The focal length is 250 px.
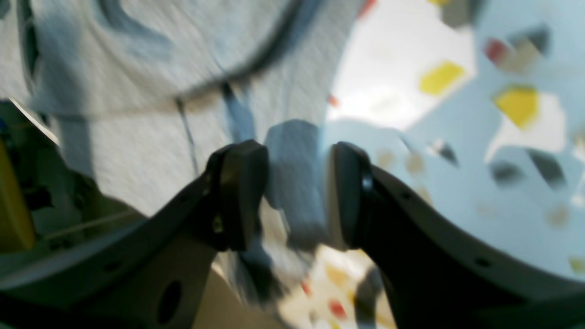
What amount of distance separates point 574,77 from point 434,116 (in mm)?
47

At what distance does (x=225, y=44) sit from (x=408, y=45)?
0.096 m

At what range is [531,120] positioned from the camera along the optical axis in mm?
99

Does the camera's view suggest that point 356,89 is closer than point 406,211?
No

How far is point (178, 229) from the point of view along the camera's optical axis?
0.223 feet

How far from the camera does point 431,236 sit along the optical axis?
6.0cm

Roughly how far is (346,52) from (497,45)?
0.060 metres

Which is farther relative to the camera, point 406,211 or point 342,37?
point 342,37

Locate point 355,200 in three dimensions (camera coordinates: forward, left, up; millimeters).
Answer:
(87, -22, -13)

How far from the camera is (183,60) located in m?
0.153

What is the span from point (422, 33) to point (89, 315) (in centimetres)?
14.0

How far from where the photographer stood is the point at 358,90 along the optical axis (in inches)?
4.84

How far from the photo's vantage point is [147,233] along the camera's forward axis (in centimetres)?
6.6

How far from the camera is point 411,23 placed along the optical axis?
4.25 inches

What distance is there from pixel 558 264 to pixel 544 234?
1.5 centimetres

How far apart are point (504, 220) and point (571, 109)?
0.050m

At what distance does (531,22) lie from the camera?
92mm

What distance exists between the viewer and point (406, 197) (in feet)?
0.251

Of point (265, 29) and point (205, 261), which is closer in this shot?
point (205, 261)

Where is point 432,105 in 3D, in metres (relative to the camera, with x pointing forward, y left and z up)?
(0.112, -0.063, 0.026)

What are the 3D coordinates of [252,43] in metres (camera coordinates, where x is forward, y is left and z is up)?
(0.134, 0.021, 0.065)
